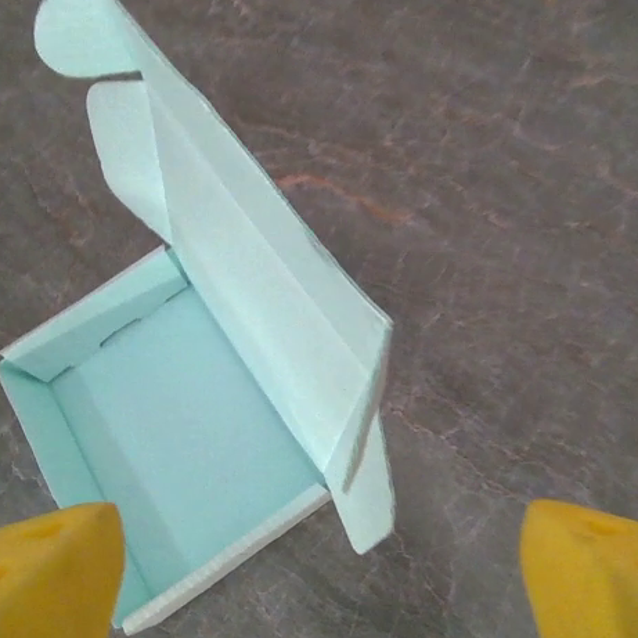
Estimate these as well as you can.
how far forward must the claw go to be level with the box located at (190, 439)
162 mm or so.
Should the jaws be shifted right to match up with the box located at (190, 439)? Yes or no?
No
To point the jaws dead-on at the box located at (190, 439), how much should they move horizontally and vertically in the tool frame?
Go 69 mm to the left and 108 mm down.
